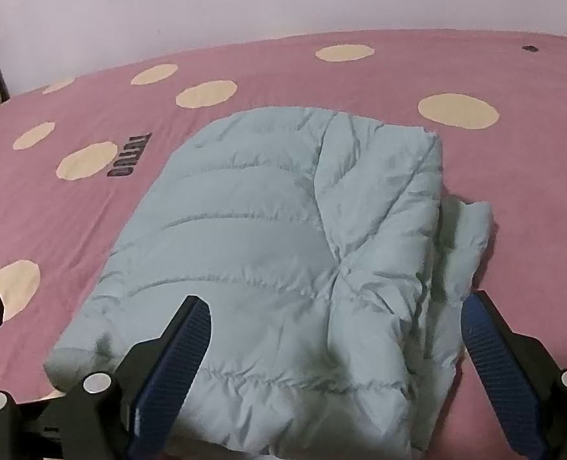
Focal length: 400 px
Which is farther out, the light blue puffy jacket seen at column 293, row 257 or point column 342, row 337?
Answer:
I think the light blue puffy jacket seen at column 293, row 257.
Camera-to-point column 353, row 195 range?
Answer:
Estimated at 9.7 inches.
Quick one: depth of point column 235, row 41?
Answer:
Roughly 33.0 inches from the viewpoint.
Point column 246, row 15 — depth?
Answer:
Somewhere near 31.3 inches.
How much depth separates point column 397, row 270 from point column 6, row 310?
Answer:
5.0 inches more distance.
